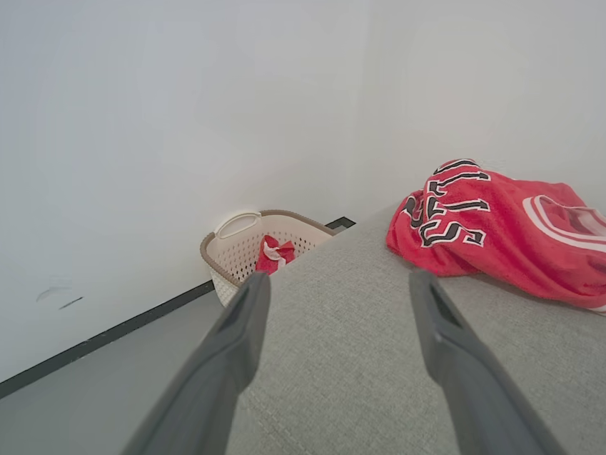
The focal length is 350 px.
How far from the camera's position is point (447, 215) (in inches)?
11.80

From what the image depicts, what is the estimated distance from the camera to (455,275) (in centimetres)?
28.7

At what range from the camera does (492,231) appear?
28.2cm

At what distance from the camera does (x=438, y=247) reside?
0.30m

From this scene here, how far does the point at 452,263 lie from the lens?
0.959 ft

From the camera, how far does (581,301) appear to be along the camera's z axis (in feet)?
0.80

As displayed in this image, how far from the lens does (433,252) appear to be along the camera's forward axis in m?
0.30
